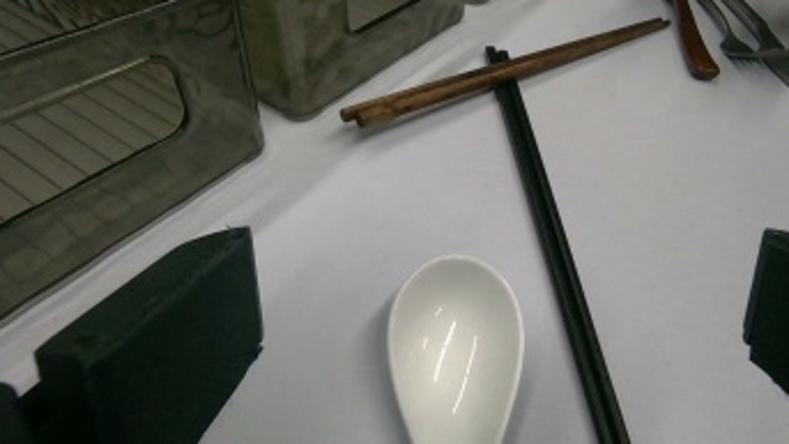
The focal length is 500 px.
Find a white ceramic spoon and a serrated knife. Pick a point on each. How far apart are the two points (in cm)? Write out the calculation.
White ceramic spoon: pixel (456, 320), depth ≈ 15.9 cm
Serrated knife: pixel (785, 65), depth ≈ 32.4 cm
Offset in the image plane ≈ 25.1 cm
Depth offset = 32.4 − 15.9 = 16.5 cm
Straight-line distance = √(offset in the image plane² + depth offset²) = √(25.1² + 16.5²) = 30.0 cm
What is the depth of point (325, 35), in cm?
22.2
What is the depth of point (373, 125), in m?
0.243
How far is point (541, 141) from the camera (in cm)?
24.9
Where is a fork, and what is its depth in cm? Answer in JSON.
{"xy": [737, 49], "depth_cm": 32.9}
